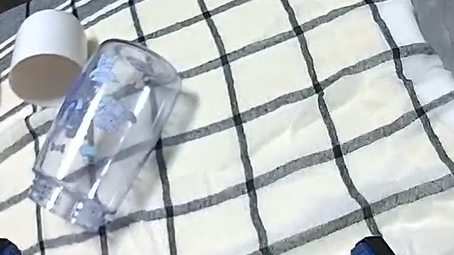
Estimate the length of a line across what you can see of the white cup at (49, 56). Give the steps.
Actual size ≈ 8.2 cm
Edge pixels: (40, 104), (59, 10)
Apparent size = √((59 - 40)² + (104 - 10)²) = 96 px
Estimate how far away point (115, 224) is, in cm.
30.9
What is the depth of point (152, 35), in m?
0.382
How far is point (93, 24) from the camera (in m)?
0.422
